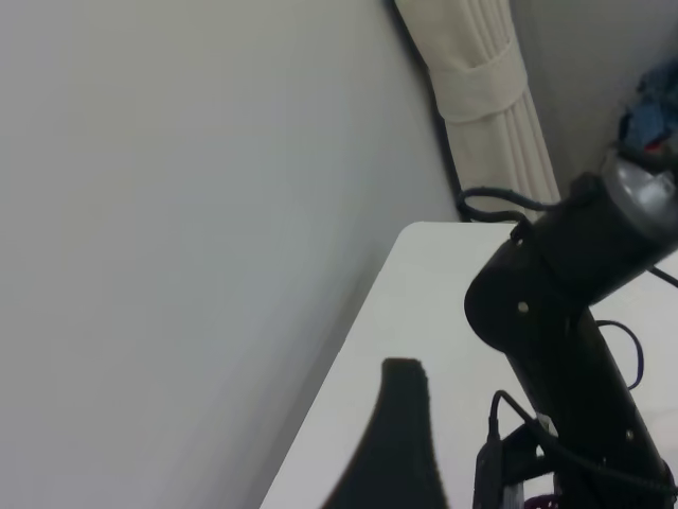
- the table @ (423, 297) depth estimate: 89 cm.
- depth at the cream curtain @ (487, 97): 136 cm.
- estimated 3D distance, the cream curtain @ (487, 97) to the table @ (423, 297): 64 cm.
